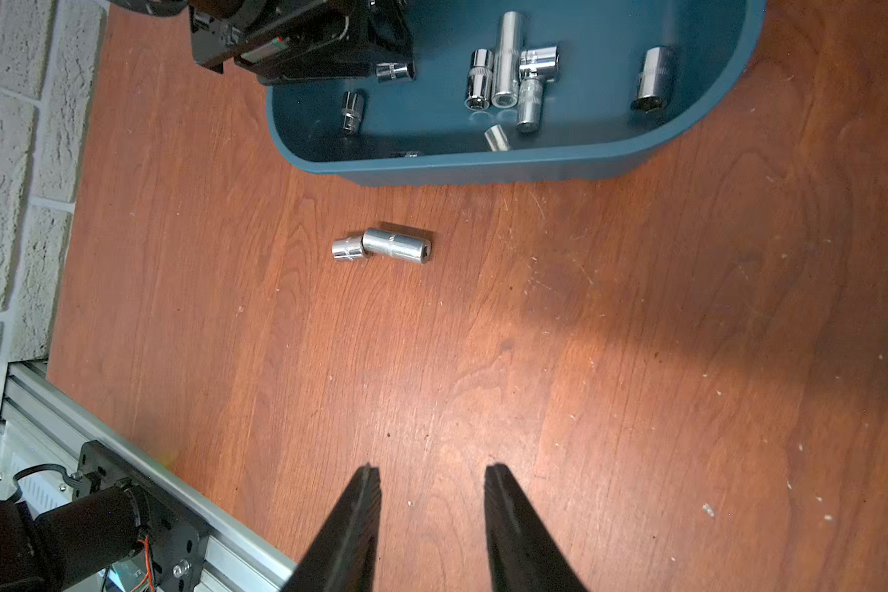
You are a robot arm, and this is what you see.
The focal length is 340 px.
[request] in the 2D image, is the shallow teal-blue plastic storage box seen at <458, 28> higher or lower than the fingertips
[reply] higher
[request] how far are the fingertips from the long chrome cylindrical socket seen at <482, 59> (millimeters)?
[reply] 227 millimeters
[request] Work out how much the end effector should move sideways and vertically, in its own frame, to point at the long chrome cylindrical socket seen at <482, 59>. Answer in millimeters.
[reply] 25 millimeters to the right, 119 millimeters up
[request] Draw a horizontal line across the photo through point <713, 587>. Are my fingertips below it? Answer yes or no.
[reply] no
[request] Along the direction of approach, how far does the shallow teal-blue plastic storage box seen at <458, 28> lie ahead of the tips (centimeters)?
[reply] 22.4 centimeters
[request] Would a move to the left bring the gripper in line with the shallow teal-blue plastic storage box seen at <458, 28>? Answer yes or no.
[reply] no
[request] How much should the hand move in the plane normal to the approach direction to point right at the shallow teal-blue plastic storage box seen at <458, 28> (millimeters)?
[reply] 11 millimeters to the right, 139 millimeters up
